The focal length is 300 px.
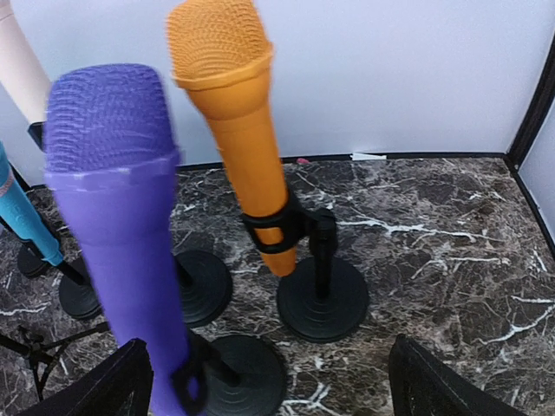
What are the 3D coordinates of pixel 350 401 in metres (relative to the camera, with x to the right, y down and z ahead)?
(0.088, 0.209, 0.267)

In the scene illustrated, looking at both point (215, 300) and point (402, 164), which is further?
point (402, 164)

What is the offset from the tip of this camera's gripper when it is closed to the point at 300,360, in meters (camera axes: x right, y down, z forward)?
(0.035, 0.120, 0.213)

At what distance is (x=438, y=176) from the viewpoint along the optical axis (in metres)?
0.446

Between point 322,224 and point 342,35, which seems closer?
point 322,224

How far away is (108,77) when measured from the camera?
0.241 feet

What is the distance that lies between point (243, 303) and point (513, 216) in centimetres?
44.7

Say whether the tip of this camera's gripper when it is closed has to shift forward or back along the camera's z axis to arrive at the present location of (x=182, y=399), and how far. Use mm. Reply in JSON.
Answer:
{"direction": "forward", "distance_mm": 34}

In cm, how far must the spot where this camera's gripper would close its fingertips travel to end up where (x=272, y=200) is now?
11.0

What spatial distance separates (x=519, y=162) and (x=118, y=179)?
686 millimetres

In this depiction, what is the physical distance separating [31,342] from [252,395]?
302 mm

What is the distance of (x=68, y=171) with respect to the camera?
7.1 cm

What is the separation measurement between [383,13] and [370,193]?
0.270 m

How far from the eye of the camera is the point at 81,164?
72 millimetres

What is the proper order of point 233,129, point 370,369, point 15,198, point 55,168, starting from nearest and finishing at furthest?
point 55,168 < point 233,129 < point 15,198 < point 370,369

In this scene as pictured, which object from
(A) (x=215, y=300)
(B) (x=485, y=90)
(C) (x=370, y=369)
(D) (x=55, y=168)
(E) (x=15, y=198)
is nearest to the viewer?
(D) (x=55, y=168)

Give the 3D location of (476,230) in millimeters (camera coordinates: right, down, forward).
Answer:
(312, 32, 372)

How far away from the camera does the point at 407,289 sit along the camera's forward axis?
33.8 cm

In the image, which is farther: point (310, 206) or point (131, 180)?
point (310, 206)

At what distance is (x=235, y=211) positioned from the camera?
0.454 m

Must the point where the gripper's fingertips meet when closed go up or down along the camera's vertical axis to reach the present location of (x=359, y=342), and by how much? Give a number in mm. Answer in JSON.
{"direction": "down", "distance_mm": 103}

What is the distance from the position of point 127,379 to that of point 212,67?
0.118 metres

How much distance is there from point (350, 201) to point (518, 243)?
0.283 meters

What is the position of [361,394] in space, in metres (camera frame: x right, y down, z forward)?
(0.100, 0.203, 0.270)

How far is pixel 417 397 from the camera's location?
74 millimetres

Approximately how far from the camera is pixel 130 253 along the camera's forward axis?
0.302ft

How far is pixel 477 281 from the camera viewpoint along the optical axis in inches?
12.79
